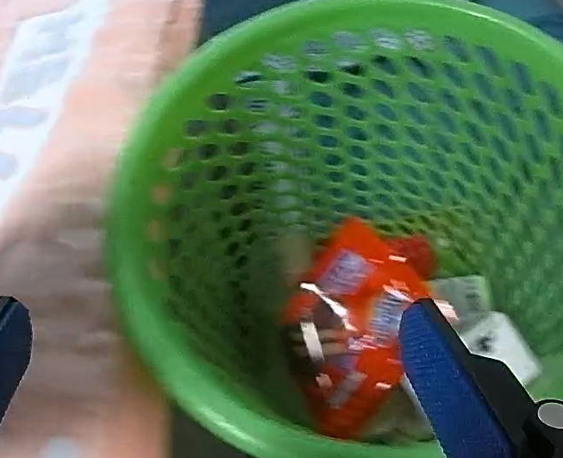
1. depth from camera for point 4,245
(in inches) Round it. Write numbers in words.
Ten inches
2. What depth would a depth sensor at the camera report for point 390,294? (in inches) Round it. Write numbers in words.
Eleven inches
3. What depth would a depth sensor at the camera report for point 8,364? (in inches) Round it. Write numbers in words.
Four inches
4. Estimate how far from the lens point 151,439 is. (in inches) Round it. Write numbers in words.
Eight inches
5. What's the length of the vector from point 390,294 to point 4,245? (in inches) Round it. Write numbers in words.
Eight inches
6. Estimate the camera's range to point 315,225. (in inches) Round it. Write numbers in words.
Seventeen inches
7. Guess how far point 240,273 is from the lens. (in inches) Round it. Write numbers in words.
Fifteen inches
